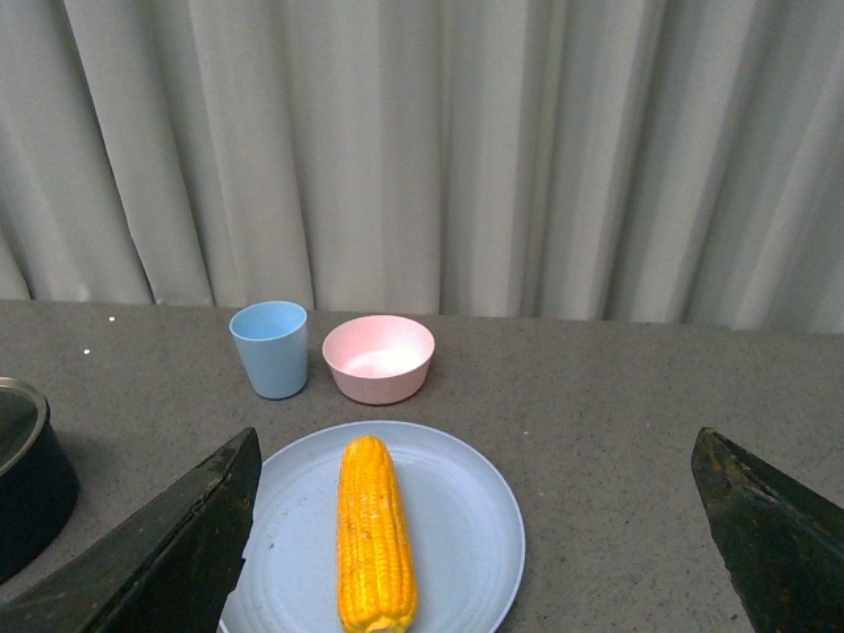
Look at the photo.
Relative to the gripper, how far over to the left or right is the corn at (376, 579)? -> 1.5 in left
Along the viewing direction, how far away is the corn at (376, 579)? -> 12.8 in
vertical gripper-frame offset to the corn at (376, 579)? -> 9.1 in down
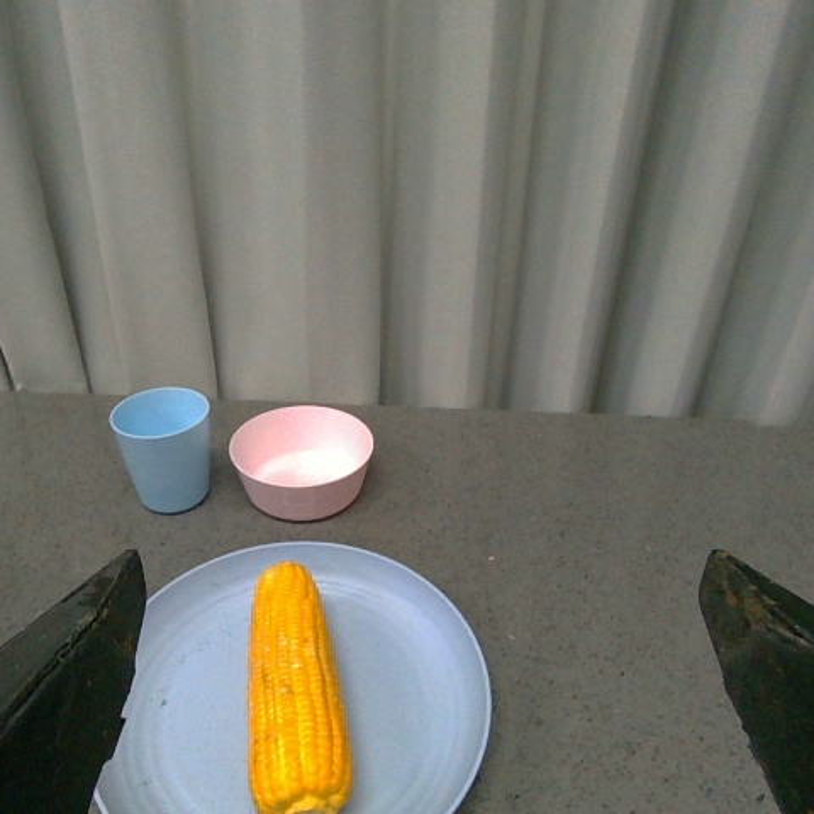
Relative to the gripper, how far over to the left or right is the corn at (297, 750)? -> 1.4 in left
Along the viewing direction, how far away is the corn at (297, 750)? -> 12.8 in
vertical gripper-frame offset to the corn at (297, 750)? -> 9.2 in down
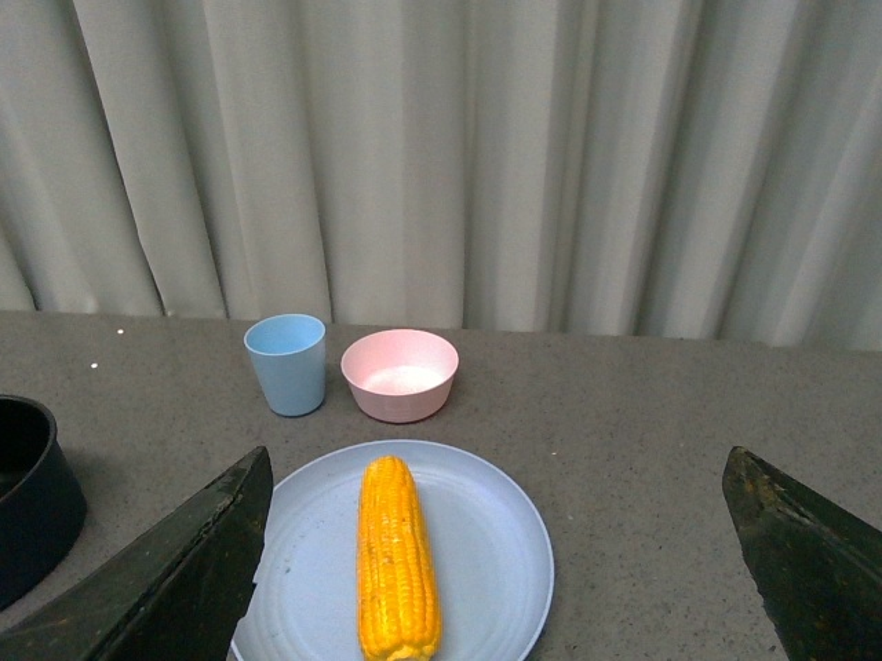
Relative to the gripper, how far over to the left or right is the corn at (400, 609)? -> 1.3 in left
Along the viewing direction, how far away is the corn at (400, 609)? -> 12.8 in
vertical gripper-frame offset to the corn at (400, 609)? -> 9.2 in down
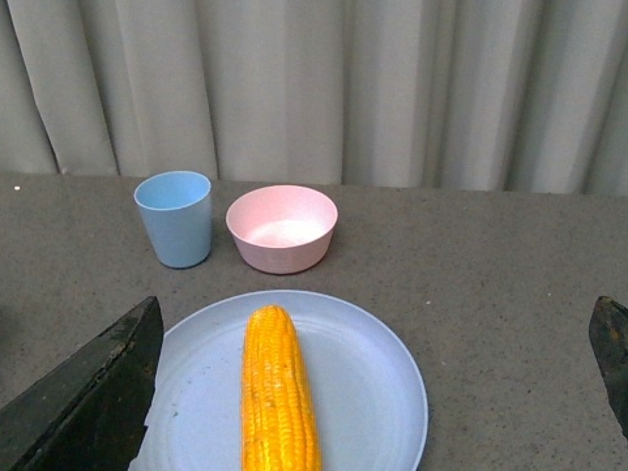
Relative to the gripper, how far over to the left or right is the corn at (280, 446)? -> 1.4 in left
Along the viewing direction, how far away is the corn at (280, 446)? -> 12.8 in
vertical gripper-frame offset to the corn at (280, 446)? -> 9.1 in down
